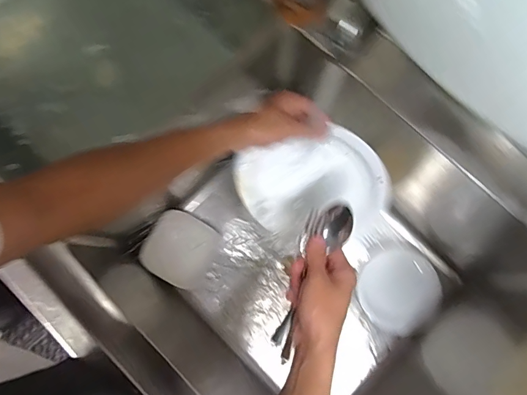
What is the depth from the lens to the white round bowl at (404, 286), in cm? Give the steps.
Edge pixels: (428, 261), (370, 320)
Physical size parallel to the image plane ≈ 19.4 cm
Size in the image = √((428 - 370)² + (320 - 261)²) = 83 px
Focal length ≈ 390 px
Depth = focal length × physical size / size in the image = 390 × 19.4 / 83 = 91.2 cm
